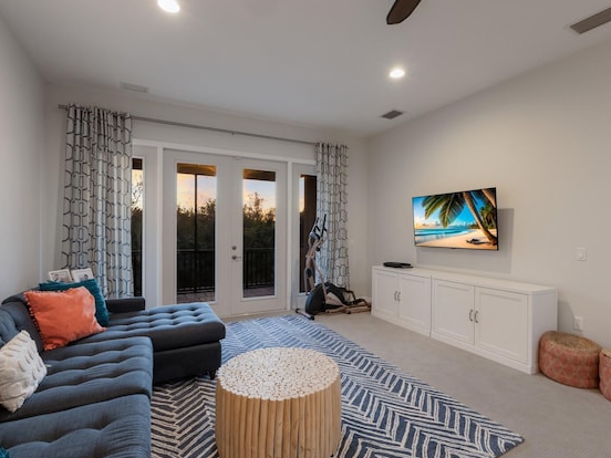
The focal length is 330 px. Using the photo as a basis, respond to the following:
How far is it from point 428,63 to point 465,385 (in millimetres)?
2971

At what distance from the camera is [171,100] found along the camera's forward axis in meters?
4.27

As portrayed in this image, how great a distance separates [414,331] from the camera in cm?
409

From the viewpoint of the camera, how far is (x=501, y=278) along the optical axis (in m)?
3.59

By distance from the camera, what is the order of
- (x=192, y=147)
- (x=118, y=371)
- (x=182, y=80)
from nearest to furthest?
(x=118, y=371)
(x=182, y=80)
(x=192, y=147)

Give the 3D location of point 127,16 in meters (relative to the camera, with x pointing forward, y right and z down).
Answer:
(2.63, -1.38, -1.66)

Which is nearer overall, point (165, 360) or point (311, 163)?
point (165, 360)

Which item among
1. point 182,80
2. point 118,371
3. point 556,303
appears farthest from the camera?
point 182,80

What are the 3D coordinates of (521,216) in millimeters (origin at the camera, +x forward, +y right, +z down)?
(3424, 2283, -134)

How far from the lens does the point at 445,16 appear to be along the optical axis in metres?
2.52

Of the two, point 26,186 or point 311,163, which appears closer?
point 26,186

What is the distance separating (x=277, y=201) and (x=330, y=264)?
1325 mm

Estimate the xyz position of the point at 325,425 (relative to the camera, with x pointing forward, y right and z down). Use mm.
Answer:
(1728, 110, 1031)

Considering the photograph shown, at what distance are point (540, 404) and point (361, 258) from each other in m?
3.55

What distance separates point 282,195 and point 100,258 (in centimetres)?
254

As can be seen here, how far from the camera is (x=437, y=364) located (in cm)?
309

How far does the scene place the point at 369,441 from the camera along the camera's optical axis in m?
1.94

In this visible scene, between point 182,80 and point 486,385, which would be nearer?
point 486,385

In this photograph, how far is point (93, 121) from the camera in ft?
12.7

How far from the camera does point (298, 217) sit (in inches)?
206

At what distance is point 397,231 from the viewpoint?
200 inches

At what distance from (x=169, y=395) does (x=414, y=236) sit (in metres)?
3.57

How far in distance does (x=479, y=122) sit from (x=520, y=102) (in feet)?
1.57
